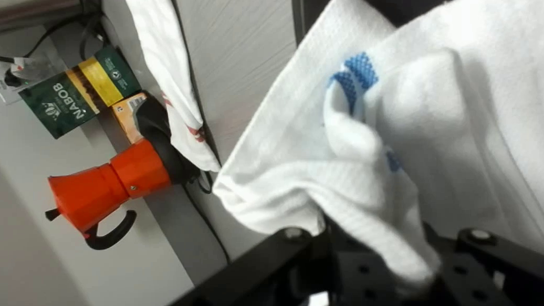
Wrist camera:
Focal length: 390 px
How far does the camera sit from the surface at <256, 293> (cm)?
9.4 centimeters

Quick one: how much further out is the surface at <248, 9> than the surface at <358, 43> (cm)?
15.5 centimeters

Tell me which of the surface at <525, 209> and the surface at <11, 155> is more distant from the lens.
the surface at <11, 155>

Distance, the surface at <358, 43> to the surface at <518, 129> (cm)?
7.0 centimeters

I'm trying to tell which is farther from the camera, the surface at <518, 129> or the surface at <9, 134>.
the surface at <9, 134>

